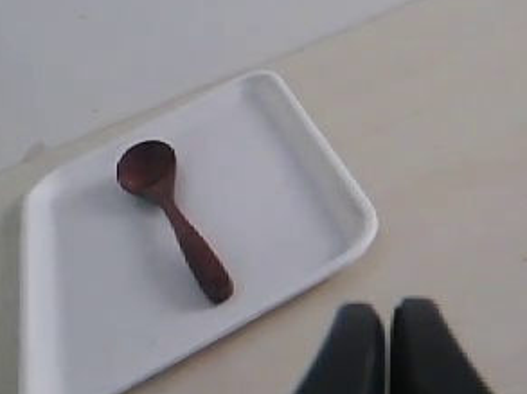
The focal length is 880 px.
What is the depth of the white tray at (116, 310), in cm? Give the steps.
Real span ≈ 19.6 cm
Edges: (21, 317), (329, 149)
Apparent span = √((329 − 21)² + (317 − 149)²) = 351 px
Depth = focal length × real span ÷ apparent span = 880 × 19.6 ÷ 351 = 49.1 cm
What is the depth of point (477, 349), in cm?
37.7
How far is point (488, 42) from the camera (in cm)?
59.5
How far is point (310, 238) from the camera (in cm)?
48.1
